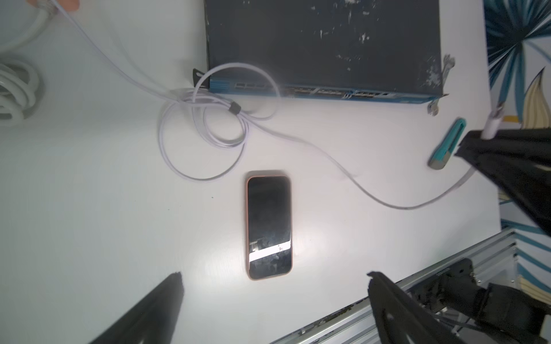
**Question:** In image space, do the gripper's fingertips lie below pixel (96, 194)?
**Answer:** Yes

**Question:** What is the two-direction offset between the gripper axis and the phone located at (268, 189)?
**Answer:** 9 millimeters to the left / 70 millimeters down

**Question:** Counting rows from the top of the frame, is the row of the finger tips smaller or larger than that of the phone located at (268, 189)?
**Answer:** Larger

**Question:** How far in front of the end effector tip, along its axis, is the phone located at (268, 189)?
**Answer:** Around 192 millimeters

